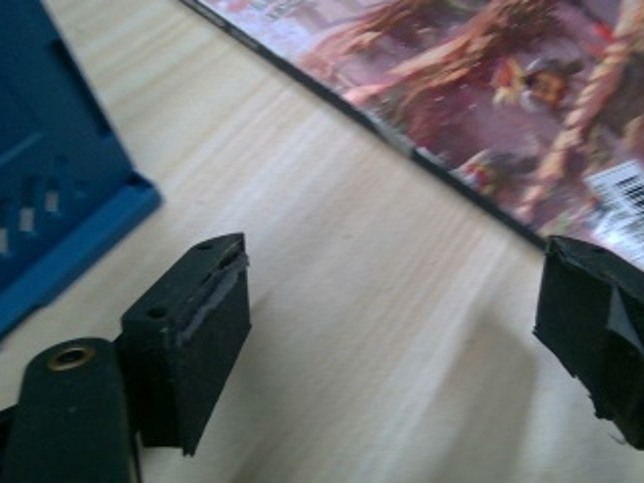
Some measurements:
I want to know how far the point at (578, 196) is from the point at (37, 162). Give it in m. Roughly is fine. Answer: 0.14 m
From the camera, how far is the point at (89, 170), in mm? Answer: 107 mm
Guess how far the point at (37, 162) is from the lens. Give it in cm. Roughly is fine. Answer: 9 cm
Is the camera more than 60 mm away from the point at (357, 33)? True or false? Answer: True
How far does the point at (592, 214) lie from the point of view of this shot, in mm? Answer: 120 mm
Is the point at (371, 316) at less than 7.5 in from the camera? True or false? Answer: True
